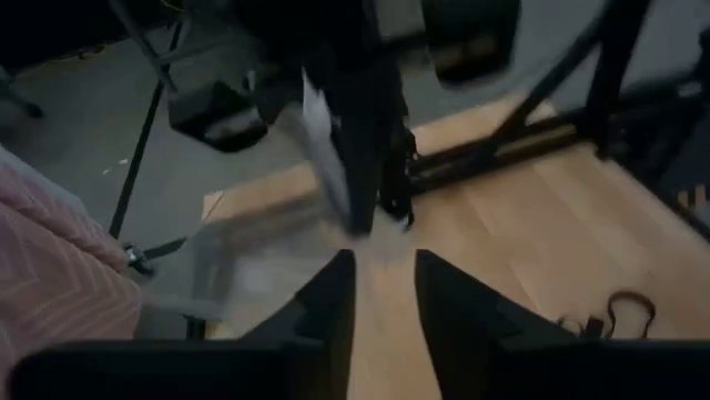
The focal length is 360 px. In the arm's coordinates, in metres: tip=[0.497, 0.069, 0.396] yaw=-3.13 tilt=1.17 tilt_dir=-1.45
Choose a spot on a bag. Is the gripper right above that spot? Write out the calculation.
Bag: pixel (316, 133)
Spot straight below the gripper: below the picture
Offset right in the picture ~ -0.030 m
Offset up in the picture ~ 0.083 m
Picture right, in the arm's axes = (cos(yaw), sin(yaw)) = (cos(-3.13), sin(-3.13)) = (-1.000, -0.012)
Picture up, in the arm's axes = (-sin(yaw), cos(yaw)) = (0.012, -1.000)
Move = offset right * picture right + offset up * picture up = -0.030 * (-1.000, -0.012) + 0.083 * (0.012, -1.000) = (0.031, -0.083) m
Target = tip + move = (0.497, 0.069) + (0.031, -0.083) = (0.528, -0.014) m
Length of the move = sqrt(0.031**2 + (-0.083)**2) = 0.089 m
Lined up (within 0.02 m)? 0.089 >= 0.02, so no
